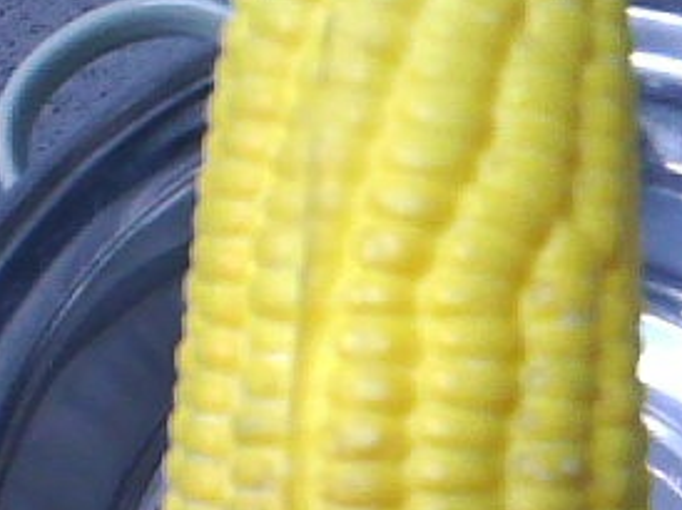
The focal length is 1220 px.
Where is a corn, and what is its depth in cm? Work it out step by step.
Pixel: (406, 506)
Endpoints: (175, 400), (635, 400)
Span in the image = 635 − 175 = 460 px
Physical span ≈ 4.1 cm
Depth = focal length × physical span ÷ span in the image = 1220 × 4.1 ÷ 460 = 10.9 cm
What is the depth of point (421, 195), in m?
0.100
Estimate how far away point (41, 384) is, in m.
0.246
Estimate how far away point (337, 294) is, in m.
0.101
